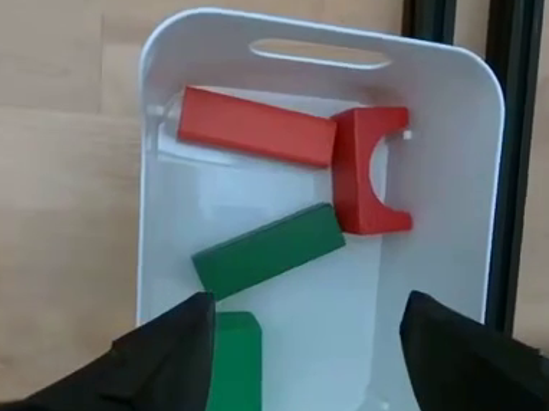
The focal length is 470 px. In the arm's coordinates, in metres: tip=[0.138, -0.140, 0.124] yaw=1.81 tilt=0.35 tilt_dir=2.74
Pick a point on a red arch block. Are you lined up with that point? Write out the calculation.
Red arch block: at (362, 165)
Spot straight below the gripper: (239, 244)
Offset right in the picture ≈ 0.058 m
Offset up in the picture ≈ 0.038 m
Picture right, in the arm's axes = (cos(yaw), sin(yaw)) = (cos(1.81), sin(1.81)) = (-0.237, 0.972)
Picture up, in the arm's axes = (-sin(yaw), cos(yaw)) = (-0.972, -0.237)
Move = offset right × picture right + offset up × picture up = 0.058 × (-0.237, 0.972) + 0.038 × (-0.972, -0.237) = (-0.051, 0.047) m
Goal = tip + move = (0.138, -0.140) + (-0.051, 0.047) = (0.087, -0.093) m
Length of the move = √((-0.051)² + 0.047²) = 0.069 m
Lined up (within 0.02 m)? 0.069 ≥ 0.02, so no
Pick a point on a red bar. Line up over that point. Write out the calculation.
Red bar: at (255, 127)
Spot straight below the gripper: (239, 244)
Offset right in the picture ≈ 0.008 m
Offset up in the picture ≈ 0.057 m
Picture right, in the arm's axes = (cos(yaw), sin(yaw)) = (cos(1.81), sin(1.81)) = (-0.237, 0.972)
Picture up, in the arm's axes = (-sin(yaw), cos(yaw)) = (-0.972, -0.237)
Move = offset right × picture right + offset up × picture up = 0.008 × (-0.237, 0.972) + 0.057 × (-0.972, -0.237) = (-0.057, -0.006) m
Goal = tip + move = (0.138, -0.140) + (-0.057, -0.006) = (0.081, -0.146) m
Length of the move = √((-0.057)² + (-0.006)²) = 0.057 m
Lined up already (within 0.02 m)? 0.057 ≥ 0.02, so no
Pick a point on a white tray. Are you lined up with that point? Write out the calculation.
White tray: at (437, 262)
Spot straight below the gripper: (239, 244)
Offset right in the picture ≈ 0.089 m
Offset up in the picture ≈ -0.006 m
Picture right, in the arm's axes = (cos(yaw), sin(yaw)) = (cos(1.81), sin(1.81)) = (-0.237, 0.972)
Picture up, in the arm's axes = (-sin(yaw), cos(yaw)) = (-0.972, -0.237)
Move = offset right × picture right + offset up × picture up = 0.089 × (-0.237, 0.972) + (-0.006) × (-0.972, -0.237) = (-0.015, 0.088) m
Goal = tip + move = (0.138, -0.140) + (-0.015, 0.088) = (0.123, -0.052) m
Length of the move = √((-0.015)² + 0.088²) = 0.089 m
Lined up (within 0.02 m)? 0.089 ≥ 0.02, so no
